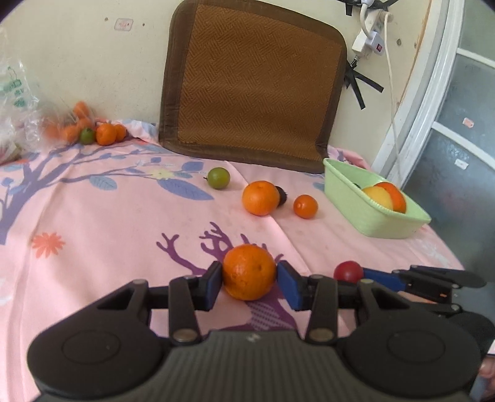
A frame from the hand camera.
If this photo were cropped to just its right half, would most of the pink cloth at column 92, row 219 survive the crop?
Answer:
no
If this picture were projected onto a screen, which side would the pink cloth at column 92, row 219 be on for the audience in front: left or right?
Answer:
left
